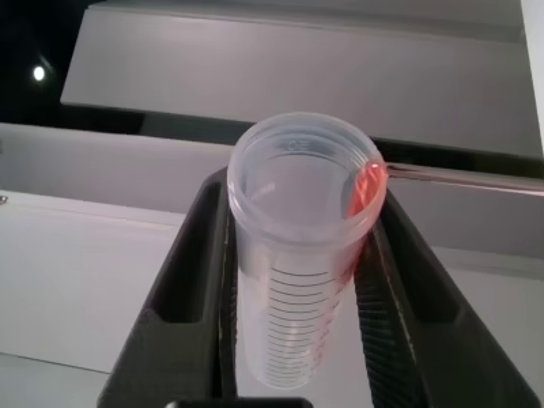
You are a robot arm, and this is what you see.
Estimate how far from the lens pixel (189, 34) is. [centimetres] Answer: about 160.7 centimetres
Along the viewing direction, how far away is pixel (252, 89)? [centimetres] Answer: about 157.0 centimetres
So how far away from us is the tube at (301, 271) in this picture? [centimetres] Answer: about 10.0 centimetres
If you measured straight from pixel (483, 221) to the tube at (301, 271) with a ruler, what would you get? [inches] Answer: about 43.0 inches
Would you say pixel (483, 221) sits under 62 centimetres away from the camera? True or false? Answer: false
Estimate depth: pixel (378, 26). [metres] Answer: about 1.613 metres
